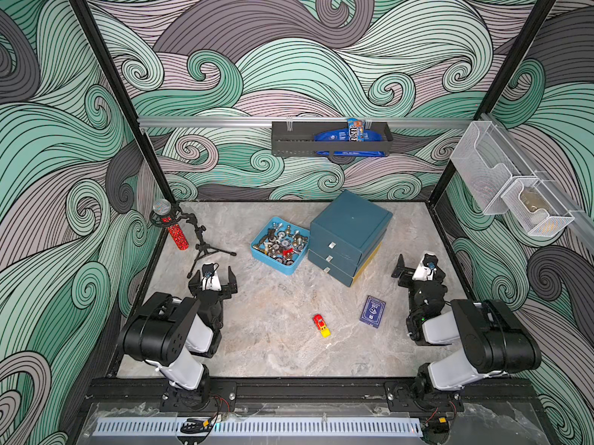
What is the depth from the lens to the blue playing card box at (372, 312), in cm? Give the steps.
Edge pixels: (368, 325), (376, 298)
Actual size ≈ 9.2 cm
Size in pixels = √((376 - 368)² + (325 - 298)²) = 28 px
Focal length ≈ 270 px
Depth = focal length · actual size / size in pixels = 270 · 9.2 / 28 = 88.7 cm
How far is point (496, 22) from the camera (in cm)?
75.7
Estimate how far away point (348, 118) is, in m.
0.966
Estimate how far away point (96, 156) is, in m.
0.799
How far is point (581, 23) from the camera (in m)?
0.649
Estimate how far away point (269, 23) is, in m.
0.770
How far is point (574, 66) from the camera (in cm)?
66.8
